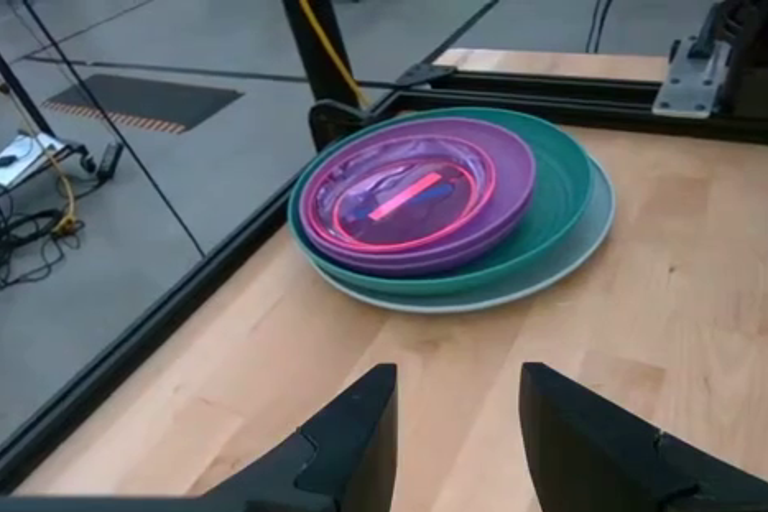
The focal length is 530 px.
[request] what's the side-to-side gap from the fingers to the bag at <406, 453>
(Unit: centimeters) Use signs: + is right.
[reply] Can't see any bag
